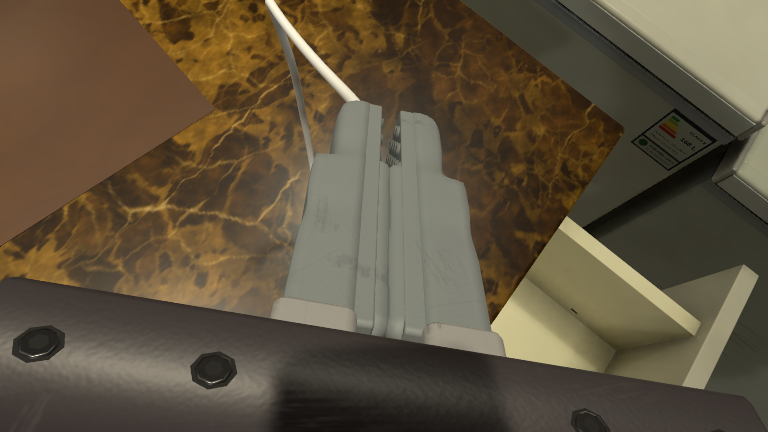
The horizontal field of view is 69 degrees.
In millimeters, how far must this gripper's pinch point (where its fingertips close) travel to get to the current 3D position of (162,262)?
296

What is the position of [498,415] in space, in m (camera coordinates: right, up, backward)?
(0.013, -0.023, -0.064)

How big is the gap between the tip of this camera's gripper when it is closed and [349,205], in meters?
0.05

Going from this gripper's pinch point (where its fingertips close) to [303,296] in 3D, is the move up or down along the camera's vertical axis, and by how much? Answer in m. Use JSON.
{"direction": "down", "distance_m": 0.029}

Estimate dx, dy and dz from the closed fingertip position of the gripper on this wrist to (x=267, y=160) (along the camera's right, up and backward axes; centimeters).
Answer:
(-9.0, 2.6, -28.7)

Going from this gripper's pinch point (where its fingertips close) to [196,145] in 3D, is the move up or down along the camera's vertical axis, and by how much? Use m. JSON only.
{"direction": "up", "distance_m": 0.037}

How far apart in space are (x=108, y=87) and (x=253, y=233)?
162 mm

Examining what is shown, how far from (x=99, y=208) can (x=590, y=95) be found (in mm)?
770

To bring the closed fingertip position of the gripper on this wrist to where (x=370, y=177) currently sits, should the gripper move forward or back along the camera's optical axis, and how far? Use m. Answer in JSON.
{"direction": "back", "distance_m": 0.037}

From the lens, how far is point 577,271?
55.4cm

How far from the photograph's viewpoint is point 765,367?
1.13 metres

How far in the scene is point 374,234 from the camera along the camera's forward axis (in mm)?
101

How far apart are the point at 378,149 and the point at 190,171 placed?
1.092 ft

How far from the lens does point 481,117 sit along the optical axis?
489mm

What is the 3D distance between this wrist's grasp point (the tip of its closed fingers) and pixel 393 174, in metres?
0.03

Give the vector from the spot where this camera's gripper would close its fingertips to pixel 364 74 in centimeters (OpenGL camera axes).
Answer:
(-1.6, 10.4, -32.9)

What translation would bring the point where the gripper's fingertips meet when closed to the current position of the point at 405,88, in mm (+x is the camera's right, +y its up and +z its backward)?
(20, 93, -332)

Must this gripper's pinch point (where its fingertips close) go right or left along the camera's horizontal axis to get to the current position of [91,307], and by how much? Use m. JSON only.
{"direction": "left", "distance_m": 0.032}

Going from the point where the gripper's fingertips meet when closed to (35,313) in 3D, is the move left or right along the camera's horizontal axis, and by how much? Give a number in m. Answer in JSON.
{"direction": "left", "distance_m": 0.036}

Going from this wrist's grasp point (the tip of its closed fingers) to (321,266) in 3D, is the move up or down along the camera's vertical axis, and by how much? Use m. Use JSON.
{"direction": "down", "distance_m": 0.025}
